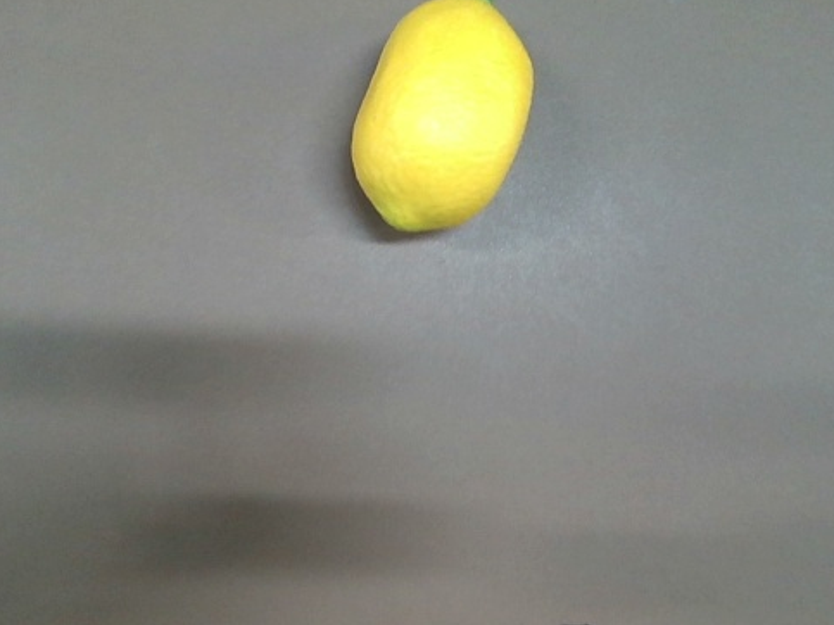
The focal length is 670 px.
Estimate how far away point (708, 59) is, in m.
0.27
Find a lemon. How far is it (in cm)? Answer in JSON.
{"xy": [444, 113], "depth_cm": 21.0}
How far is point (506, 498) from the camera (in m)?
0.29
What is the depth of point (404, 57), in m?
0.21
